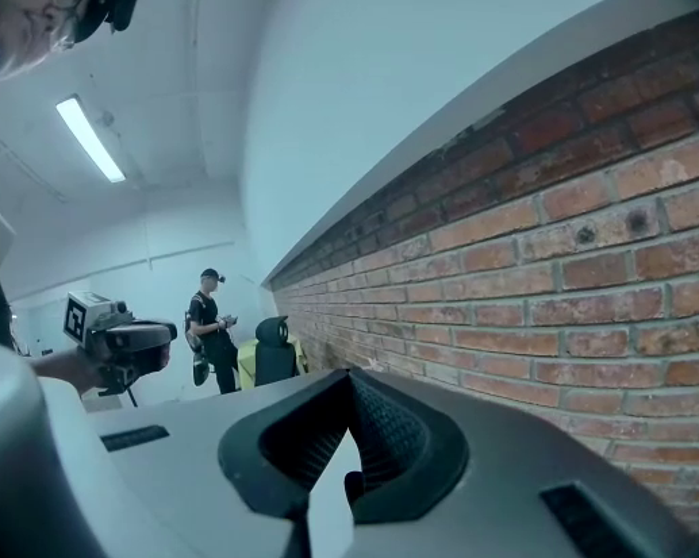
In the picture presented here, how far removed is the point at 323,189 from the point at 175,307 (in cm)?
277.6

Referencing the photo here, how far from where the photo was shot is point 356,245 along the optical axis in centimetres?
73.1

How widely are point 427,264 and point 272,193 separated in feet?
3.097

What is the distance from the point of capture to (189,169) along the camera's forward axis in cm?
222.5

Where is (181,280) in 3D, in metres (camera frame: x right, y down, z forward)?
(-2.195, 0.038, 2.246)

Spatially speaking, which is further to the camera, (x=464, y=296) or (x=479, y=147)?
(x=464, y=296)

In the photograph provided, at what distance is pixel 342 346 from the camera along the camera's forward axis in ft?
3.438

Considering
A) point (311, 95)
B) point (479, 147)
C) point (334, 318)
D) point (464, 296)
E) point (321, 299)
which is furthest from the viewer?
point (321, 299)

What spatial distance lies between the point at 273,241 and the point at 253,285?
1.718 meters

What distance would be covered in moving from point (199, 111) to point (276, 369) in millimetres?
2326

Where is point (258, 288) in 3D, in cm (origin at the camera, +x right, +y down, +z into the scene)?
(-125.0, 13.7, 269.2)

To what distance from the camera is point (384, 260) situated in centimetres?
61.9

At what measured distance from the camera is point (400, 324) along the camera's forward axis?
61.8 centimetres

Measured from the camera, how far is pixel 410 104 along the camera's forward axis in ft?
0.823

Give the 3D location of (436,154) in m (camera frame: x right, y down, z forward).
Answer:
(0.188, -0.269, 0.380)

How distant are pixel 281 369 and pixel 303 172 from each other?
92.6 cm

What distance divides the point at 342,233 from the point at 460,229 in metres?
0.481

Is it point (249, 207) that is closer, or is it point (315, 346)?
point (315, 346)

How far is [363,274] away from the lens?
73.9 cm

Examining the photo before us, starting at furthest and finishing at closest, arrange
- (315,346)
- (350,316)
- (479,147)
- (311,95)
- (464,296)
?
(315,346) → (350,316) → (311,95) → (464,296) → (479,147)

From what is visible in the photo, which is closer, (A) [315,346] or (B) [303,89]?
(B) [303,89]

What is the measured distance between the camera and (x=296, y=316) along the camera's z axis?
1.777m

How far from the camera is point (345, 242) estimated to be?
78.7 centimetres
